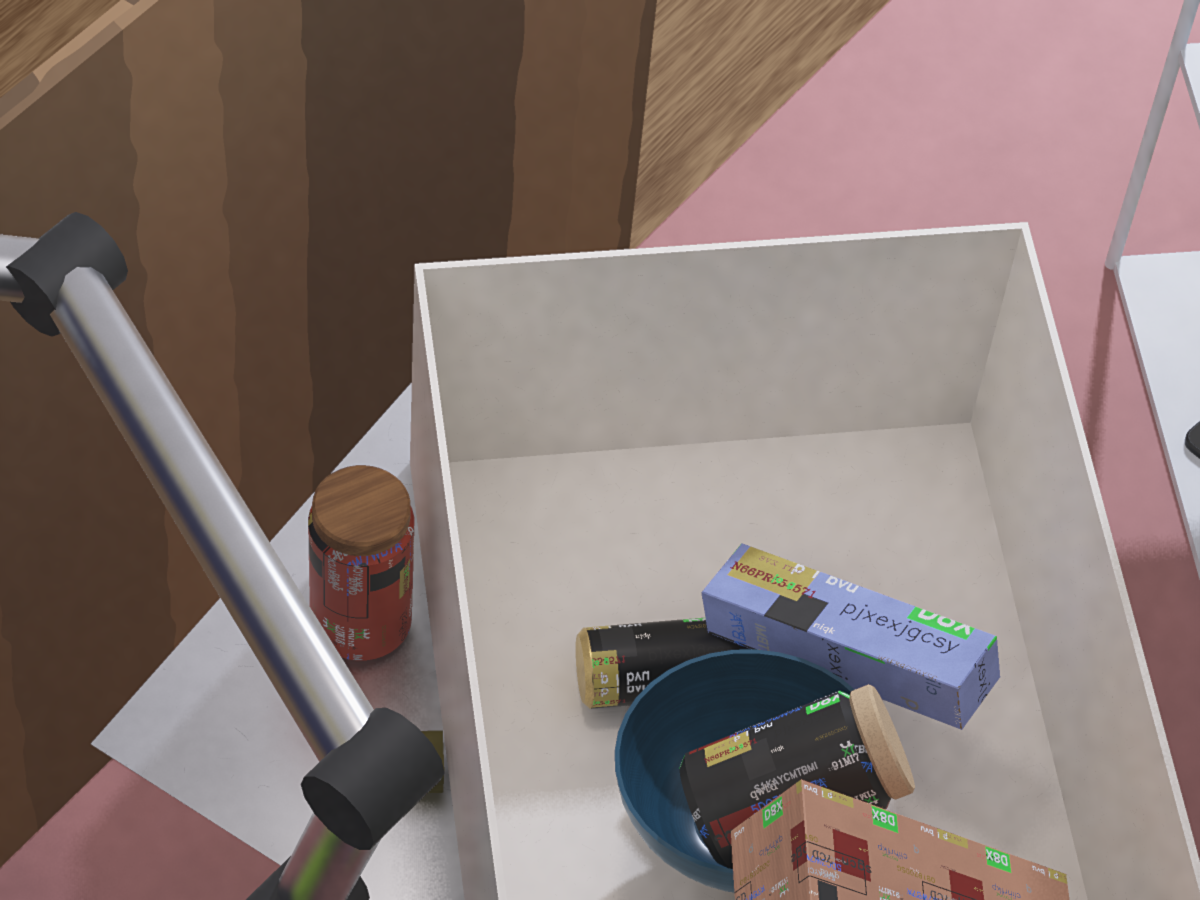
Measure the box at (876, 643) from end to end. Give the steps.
Physical size ≈ 19.4 cm
Edges: (711, 581), (991, 687)
Apparent size = √((991 - 711)² + (687 - 581)²) = 299 px
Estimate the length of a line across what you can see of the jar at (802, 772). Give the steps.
Physical size ≈ 13.1 cm
Edges: (693, 817), (897, 735)
Apparent size = √((897 - 693)² + (817 - 735)²) = 220 px
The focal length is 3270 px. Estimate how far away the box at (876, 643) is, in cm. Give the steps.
Depth = focal length × physical size / apparent size = 3270 × 19.4 / 299 = 212.2 cm
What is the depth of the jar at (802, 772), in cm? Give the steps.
Depth = focal length × physical size / apparent size = 3270 × 13.1 / 220 = 194.7 cm
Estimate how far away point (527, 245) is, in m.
3.131
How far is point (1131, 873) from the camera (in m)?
1.987
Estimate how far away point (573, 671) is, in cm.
216.5
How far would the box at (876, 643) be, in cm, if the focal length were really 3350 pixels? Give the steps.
Depth = focal length × physical size / apparent size = 3350 × 19.4 / 299 = 217.4 cm
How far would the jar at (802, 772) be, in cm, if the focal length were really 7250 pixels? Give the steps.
Depth = focal length × physical size / apparent size = 7250 × 13.1 / 220 = 431.7 cm
